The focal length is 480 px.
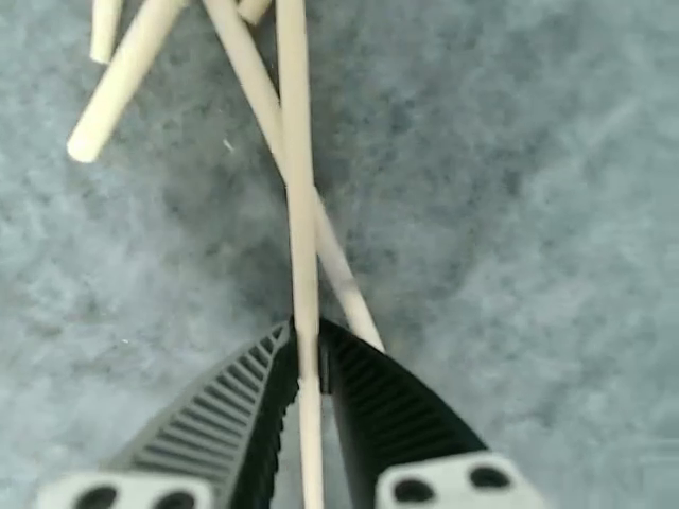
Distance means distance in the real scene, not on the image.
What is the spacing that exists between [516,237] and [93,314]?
0.368 feet

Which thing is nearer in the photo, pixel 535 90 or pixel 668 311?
pixel 535 90

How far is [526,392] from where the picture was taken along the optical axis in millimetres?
140

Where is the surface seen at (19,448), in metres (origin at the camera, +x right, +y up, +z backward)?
(-0.097, -0.059, -0.145)

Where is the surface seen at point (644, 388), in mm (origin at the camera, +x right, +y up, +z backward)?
(89, -39, -140)

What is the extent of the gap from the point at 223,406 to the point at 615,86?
10.9cm

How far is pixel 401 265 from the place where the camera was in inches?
4.85

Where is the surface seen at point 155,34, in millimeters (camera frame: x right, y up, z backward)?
(-38, 46, -101)

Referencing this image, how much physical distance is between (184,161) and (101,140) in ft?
0.061

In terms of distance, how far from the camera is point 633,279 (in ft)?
0.414

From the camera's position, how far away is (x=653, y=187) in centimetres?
11.7

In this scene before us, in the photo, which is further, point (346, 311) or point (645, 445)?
point (645, 445)

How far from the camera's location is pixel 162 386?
0.137 meters

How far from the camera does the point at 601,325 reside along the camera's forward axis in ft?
0.431

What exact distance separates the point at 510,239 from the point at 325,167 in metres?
0.050

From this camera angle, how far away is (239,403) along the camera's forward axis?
0.303 feet

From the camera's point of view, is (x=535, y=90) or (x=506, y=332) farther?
(x=506, y=332)

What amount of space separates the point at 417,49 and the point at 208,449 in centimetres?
9.0

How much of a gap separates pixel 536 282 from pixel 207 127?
0.299 ft

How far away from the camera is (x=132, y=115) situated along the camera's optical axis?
109 mm

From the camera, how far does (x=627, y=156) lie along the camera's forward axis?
0.114 metres
